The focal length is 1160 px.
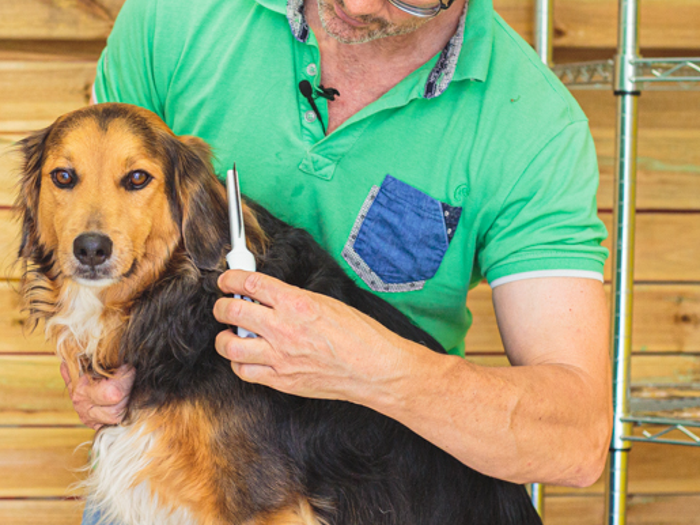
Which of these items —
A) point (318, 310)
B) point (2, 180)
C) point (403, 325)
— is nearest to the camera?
point (318, 310)

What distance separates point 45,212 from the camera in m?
1.46

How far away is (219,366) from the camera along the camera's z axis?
4.66 ft

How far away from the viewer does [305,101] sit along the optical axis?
1588 mm

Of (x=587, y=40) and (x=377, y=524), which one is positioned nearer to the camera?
(x=377, y=524)

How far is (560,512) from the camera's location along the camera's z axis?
249 cm

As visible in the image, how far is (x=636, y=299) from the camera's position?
8.26ft

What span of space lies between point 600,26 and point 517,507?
1.19m

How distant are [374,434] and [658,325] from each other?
48.8 inches

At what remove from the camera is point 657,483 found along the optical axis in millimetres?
2568

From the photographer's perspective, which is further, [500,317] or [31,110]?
[31,110]

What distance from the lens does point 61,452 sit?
231cm

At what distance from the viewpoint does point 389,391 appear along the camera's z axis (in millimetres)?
1319

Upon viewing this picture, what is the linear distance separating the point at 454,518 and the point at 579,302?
1.06 ft

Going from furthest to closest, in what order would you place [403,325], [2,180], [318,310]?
[2,180] → [403,325] → [318,310]

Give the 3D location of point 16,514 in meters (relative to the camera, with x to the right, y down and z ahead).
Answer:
(-0.67, 0.51, 2.30)

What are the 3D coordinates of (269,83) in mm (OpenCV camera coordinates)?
(-112, -249, 1604)

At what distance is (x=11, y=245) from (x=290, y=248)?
0.93 m

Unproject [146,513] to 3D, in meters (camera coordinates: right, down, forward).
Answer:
(-0.26, 0.32, 1.47)

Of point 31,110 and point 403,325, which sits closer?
point 403,325

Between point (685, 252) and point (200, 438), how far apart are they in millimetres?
1466

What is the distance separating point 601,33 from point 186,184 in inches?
48.0

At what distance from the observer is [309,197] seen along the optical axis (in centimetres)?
161
